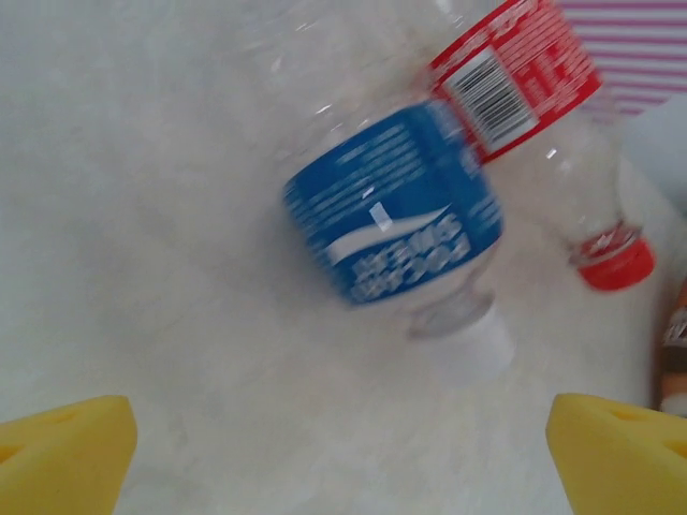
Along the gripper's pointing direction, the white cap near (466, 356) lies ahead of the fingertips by 3.9 centimeters.
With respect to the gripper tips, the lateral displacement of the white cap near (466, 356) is 4.0 centimeters to the right.
